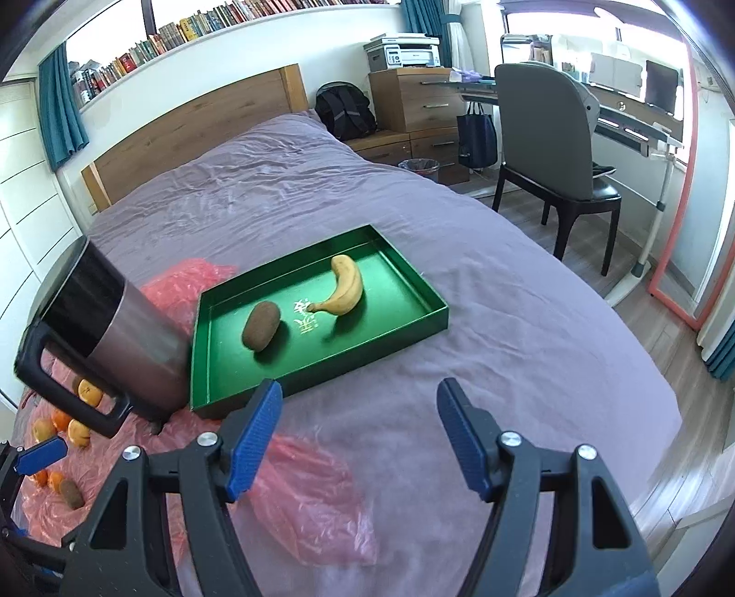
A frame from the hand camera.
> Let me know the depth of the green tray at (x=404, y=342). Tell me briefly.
0.292m from the camera.
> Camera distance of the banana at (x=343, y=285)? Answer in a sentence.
I'd say 0.349m.
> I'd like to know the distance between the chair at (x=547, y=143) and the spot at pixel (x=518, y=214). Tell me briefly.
0.810m
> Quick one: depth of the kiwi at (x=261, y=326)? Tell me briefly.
0.329m.
